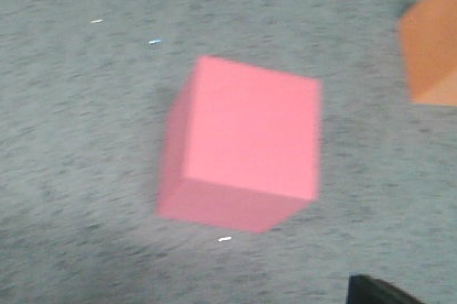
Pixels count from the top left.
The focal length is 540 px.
The distance between the lens and the orange cube at (455, 33) is twelve inches.
The estimated depth of the reddish-pink cube at (242, 130) from the camera is nine inches.
Side to side, the width of the reddish-pink cube at (242, 130) is about three inches.
